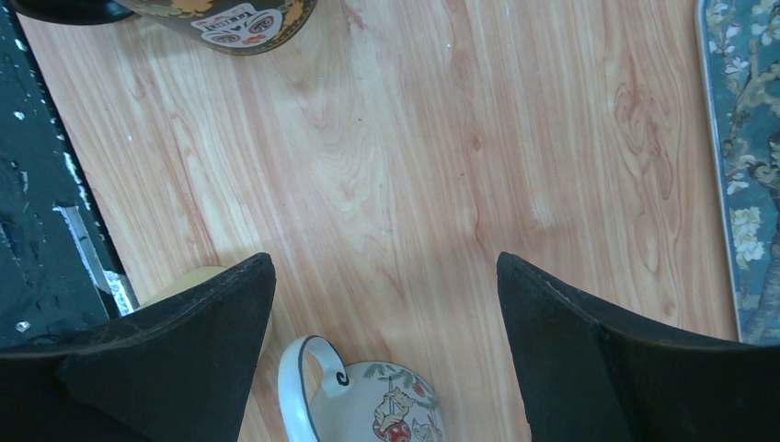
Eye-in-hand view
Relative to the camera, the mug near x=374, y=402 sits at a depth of 0.24 m.
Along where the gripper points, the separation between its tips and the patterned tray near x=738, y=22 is 0.16 m.
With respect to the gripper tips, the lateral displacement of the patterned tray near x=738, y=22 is 0.22 m right.
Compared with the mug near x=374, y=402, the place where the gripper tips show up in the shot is higher.
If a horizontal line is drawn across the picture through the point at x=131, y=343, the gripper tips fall above it.
